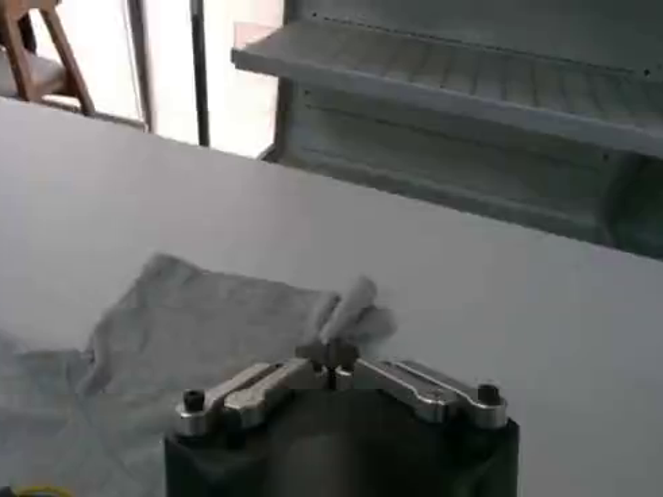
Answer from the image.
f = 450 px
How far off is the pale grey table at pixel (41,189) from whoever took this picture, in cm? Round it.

32 centimetres

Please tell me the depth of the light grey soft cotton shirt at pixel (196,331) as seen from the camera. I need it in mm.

233 millimetres

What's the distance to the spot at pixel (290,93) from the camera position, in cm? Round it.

128 centimetres

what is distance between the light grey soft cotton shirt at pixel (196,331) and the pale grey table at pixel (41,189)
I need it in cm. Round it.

19 centimetres

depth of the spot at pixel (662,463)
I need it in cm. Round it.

20 centimetres

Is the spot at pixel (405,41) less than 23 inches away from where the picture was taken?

no

